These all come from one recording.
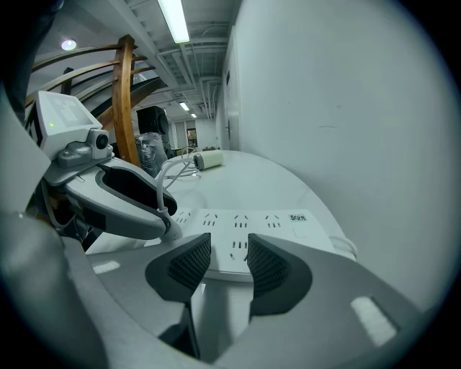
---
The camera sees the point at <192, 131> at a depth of 3509 mm.
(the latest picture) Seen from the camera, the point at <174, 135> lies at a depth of 3500 mm.
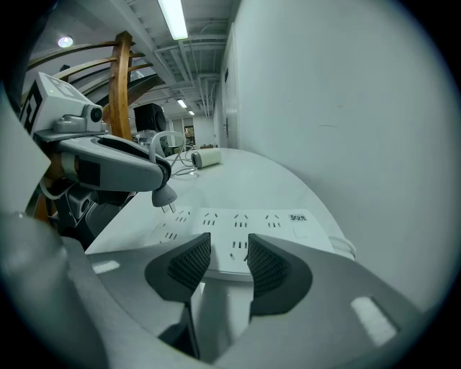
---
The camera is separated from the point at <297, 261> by 52 mm.
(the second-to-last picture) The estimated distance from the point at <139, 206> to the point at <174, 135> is 4281 mm.
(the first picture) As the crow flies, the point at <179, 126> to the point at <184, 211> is 4150 mm.
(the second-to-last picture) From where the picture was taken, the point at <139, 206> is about 82 mm away.
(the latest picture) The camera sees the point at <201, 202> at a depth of 231 mm.
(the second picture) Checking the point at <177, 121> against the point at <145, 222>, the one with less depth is the point at <145, 222>.
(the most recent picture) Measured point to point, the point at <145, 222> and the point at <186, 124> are 4142 mm apart.
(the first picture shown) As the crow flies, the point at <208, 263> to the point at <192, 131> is 4109 mm.
